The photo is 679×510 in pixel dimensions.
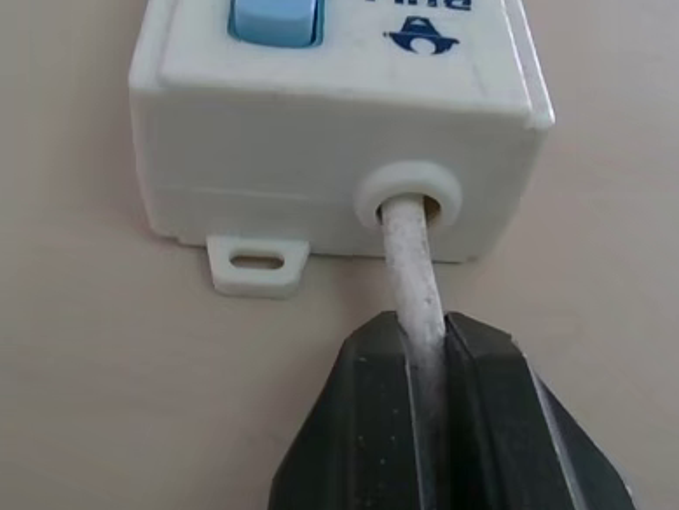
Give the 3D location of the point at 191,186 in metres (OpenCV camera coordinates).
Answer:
(-0.021, -0.010, 0.100)

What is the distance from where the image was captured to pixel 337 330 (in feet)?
0.35

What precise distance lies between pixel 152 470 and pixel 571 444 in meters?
0.06

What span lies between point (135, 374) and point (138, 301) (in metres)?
0.01

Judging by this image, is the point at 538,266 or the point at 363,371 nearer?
the point at 363,371

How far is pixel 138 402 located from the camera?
9.8cm

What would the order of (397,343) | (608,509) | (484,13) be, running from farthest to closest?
1. (484,13)
2. (397,343)
3. (608,509)

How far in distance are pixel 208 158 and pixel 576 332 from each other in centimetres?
6.5

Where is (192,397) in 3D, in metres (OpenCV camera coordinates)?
(-0.021, 0.021, 0.099)

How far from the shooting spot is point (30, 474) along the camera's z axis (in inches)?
3.55

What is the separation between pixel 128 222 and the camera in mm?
115

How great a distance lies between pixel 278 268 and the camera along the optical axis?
110 mm

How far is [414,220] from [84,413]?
53mm

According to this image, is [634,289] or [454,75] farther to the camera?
[634,289]

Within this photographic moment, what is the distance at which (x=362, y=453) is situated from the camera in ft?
0.21

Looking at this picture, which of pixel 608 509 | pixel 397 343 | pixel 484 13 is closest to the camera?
pixel 608 509

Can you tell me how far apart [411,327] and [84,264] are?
5.4 centimetres

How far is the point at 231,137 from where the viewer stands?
0.09 metres

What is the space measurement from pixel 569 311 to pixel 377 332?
0.142 feet

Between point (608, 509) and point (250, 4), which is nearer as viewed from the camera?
point (608, 509)

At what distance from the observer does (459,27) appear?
0.10 m

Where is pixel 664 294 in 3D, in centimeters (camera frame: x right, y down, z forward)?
(5.6, 0.7, 11.8)

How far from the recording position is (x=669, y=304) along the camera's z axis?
0.12 metres
